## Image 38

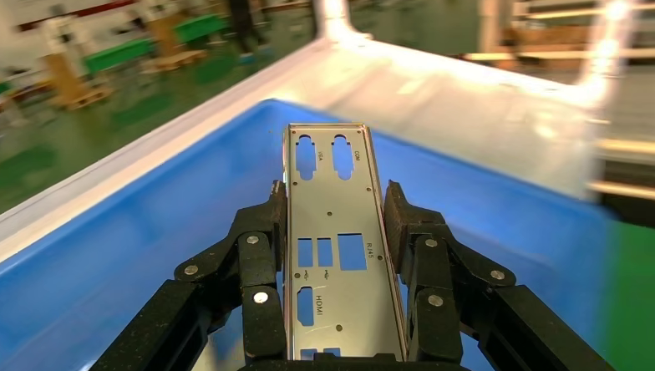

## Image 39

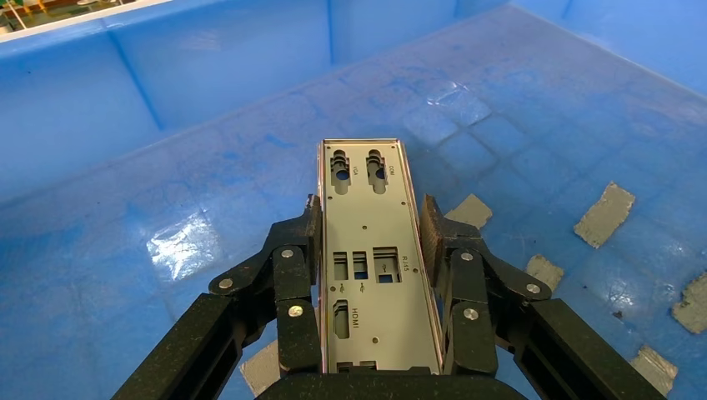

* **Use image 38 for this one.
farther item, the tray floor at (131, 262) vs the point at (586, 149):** point at (586, 149)
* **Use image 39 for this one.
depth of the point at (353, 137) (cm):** 23.5
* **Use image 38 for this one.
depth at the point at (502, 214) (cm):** 32.1
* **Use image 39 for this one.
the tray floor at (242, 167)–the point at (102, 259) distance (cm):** 8.7
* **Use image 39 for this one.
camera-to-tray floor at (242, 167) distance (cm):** 22.1
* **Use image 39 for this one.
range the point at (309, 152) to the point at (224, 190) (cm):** 5.6
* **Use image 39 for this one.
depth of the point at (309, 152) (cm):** 22.8
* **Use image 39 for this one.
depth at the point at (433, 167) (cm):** 21.9
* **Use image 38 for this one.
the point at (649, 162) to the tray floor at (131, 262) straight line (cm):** 107.9
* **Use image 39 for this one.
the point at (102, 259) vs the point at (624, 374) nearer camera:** point at (624, 374)
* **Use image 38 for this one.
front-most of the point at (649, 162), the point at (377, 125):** point at (377, 125)
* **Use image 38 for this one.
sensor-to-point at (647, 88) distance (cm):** 106.6
